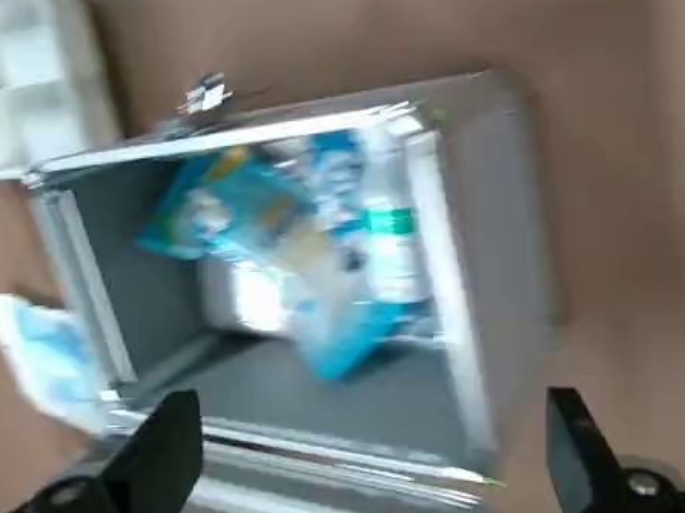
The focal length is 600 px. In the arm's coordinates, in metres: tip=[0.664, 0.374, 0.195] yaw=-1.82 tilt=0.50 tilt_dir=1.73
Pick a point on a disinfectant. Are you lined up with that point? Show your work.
Disinfectant: pixel (392, 243)
Going straight down, the gripper lands at: (484, 272)
Error right in the image ≈ -0.067 m
Error up in the image ≈ -0.021 m (measured in the arm's xy plane; from this camera angle, the point appears above the landing spot)
Image right, in the arm's axes = (cos(yaw), sin(yaw)) = (cos(-1.82), sin(-1.82)) = (-0.247, -0.969)
Image up, in the arm's axes = (-sin(yaw), cos(yaw)) = (0.969, -0.247)
Move = error right × image right + error up × image up = -0.067 × (-0.247, -0.969) + (-0.021) × (0.969, -0.247) = (-0.004, 0.070) m
Target = tip + move = (0.664, 0.374) + (-0.004, 0.070) = (0.660, 0.444) m
Length of the move = √((-0.004)² + 0.070²) = 0.070 m
Lined up (within 0.02 m)? 0.070 ≥ 0.02, so no
